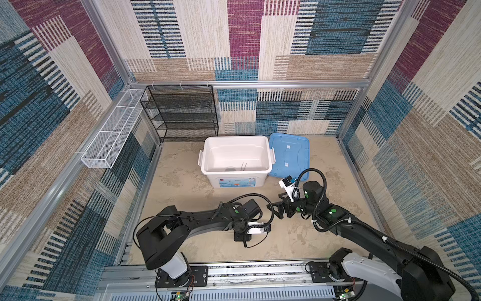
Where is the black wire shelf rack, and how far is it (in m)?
(175, 112), 1.117 m
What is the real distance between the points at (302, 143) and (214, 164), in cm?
56.6
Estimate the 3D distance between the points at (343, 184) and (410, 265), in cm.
63.2
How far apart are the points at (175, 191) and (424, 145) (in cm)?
108.8
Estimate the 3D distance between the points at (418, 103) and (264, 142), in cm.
62.7
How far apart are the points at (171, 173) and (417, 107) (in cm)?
115.0
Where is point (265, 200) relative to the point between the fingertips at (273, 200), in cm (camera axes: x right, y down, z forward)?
-4.5, -2.4, -9.2
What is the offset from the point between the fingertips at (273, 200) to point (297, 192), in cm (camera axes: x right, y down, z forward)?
8.0, -5.3, -8.8
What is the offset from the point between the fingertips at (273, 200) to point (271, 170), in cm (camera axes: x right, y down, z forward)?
0.2, -12.5, 6.1
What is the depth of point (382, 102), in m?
0.907
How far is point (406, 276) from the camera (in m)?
0.416
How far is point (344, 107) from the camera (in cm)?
112.9
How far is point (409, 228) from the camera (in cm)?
77.0
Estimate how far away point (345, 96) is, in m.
1.075
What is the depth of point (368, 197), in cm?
101.9
